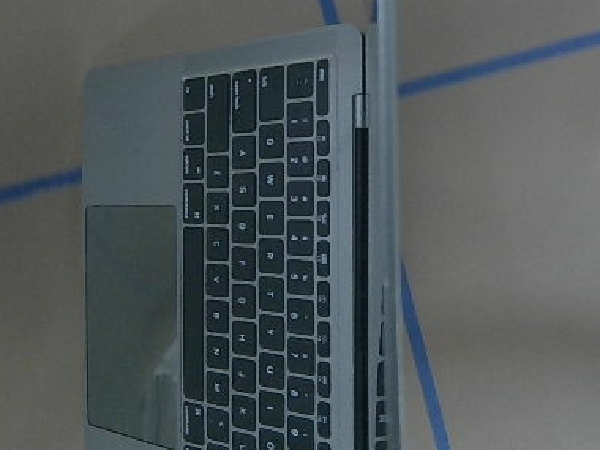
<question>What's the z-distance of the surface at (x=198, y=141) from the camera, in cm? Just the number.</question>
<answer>39.6</answer>
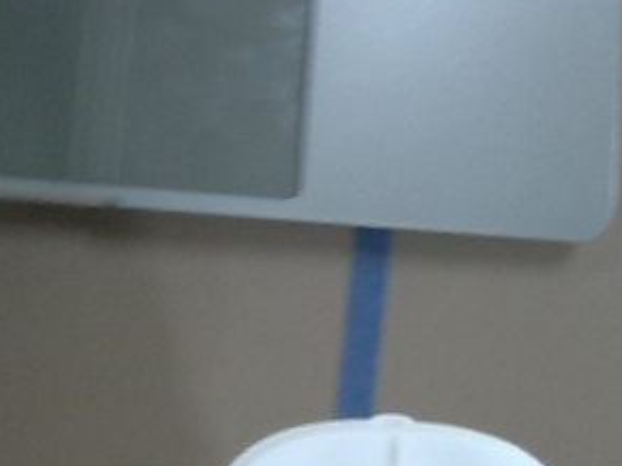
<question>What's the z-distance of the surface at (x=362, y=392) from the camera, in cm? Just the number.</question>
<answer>23.7</answer>
